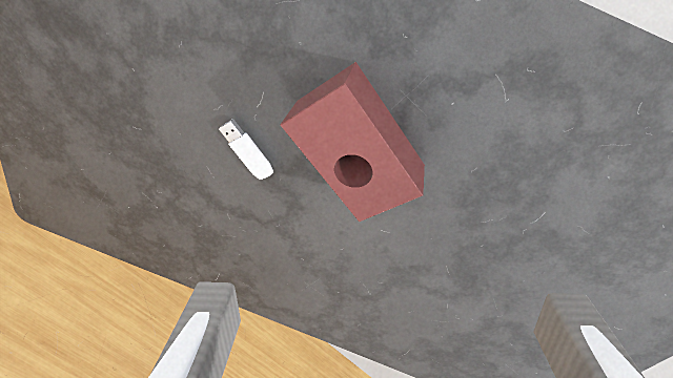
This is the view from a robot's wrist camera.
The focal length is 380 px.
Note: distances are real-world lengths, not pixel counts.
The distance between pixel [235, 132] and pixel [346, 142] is 8.7 cm.
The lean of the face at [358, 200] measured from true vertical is 90 degrees.
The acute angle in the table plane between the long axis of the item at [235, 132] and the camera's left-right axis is 58 degrees.
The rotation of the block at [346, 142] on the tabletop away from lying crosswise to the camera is 54 degrees.
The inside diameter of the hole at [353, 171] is 2.3 cm.
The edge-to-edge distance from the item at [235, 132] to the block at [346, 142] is 4.4 cm.
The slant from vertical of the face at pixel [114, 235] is 90 degrees.
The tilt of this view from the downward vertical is 38 degrees.
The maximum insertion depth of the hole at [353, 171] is 3.0 cm.
